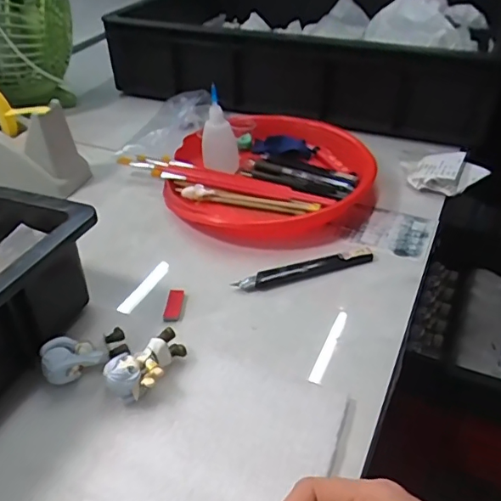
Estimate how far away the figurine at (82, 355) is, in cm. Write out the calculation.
Edge pixels: (41, 366), (125, 338)
Physical size parallel to the image plane: about 6.8 cm
Size in pixels = sqrt((125 - 41)^2 + (366 - 338)^2) = 89 px
Focal length: about 510 px
Distance from the camera = focal length * physical size / size in pixels = 510 * 6.8 / 89 = 39.0 cm
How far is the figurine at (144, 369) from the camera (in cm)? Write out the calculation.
Edge pixels: (109, 354), (186, 354)
Physical size parallel to the image plane: about 5.8 cm
Size in pixels = 186 - 109 = 77 px
Distance from the camera = focal length * physical size / size in pixels = 510 * 5.8 / 77 = 38.4 cm
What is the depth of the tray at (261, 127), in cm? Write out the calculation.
Edge pixels: (163, 188), (376, 188)
Physical size parallel to the image plane: about 25.4 cm
Size in pixels = 376 - 163 = 213 px
Distance from the camera = focal length * physical size / size in pixels = 510 * 25.4 / 213 = 60.8 cm
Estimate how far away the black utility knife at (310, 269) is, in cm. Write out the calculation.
Edge pixels: (232, 286), (373, 254)
Physical size parallel to the image plane: about 13.8 cm
Size in pixels = sqrt((373 - 232)^2 + (286 - 254)^2) = 145 px
Distance from the camera = focal length * physical size / size in pixels = 510 * 13.8 / 145 = 48.5 cm
